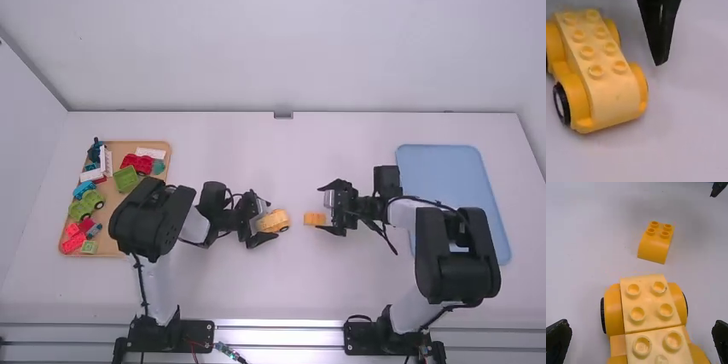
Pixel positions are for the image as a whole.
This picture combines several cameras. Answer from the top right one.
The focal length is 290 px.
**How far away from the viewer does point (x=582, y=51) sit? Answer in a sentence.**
The range from the camera to point (x=582, y=51) is 18.5 centimetres.

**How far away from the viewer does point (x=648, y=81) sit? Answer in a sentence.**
The range from the camera to point (x=648, y=81) is 24.1 centimetres.

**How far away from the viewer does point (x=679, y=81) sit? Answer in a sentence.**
The range from the camera to point (x=679, y=81) is 24.9 centimetres.

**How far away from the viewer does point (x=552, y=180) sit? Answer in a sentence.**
The range from the camera to point (x=552, y=180) is 17.6 centimetres.

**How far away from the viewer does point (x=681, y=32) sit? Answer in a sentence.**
The range from the camera to point (x=681, y=32) is 28.9 centimetres.

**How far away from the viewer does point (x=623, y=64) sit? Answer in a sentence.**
The range from the camera to point (x=623, y=64) is 19.0 centimetres.

